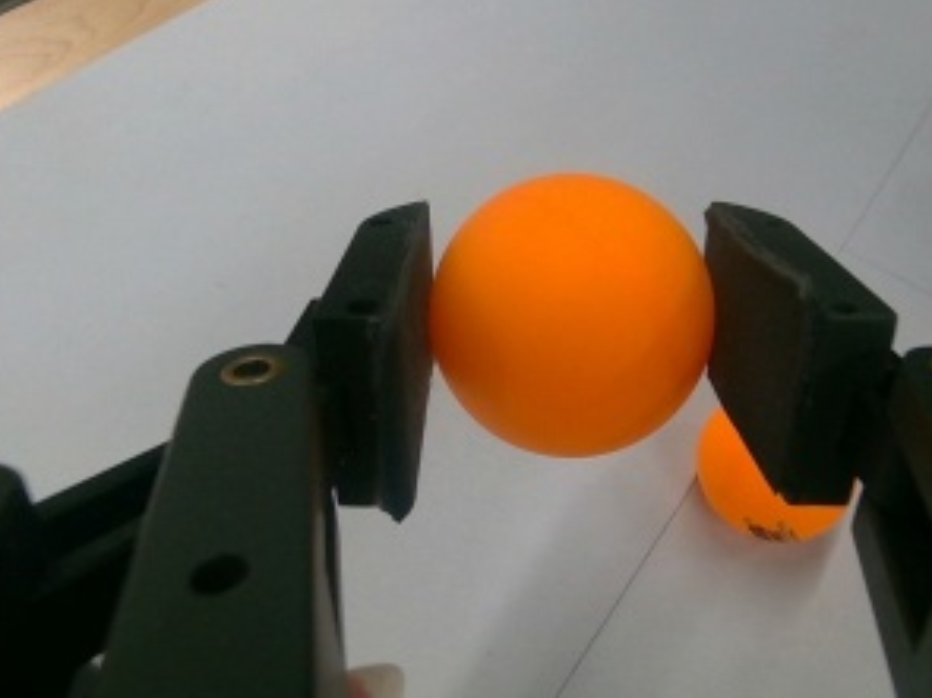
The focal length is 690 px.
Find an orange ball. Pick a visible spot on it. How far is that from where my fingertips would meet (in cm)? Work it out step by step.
Where the fingertips would meet: pixel (554, 289), depth ≈ 10.8 cm
Orange ball: pixel (744, 500), depth ≈ 16.6 cm
Forward = object depth − fingertip depth = 16.6 − 10.8 = 5.8 cm
Right of the fingertips ≈ 4.8 cm
Down from the fingertips ≈ 4.8 cm
Straight-line distance = √(forward² + right² + down²) = √(5.8² + 4.8² + 4.8²) = 8.9 cm
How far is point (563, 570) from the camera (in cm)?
18.1
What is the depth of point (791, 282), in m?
0.084
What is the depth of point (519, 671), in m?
0.167
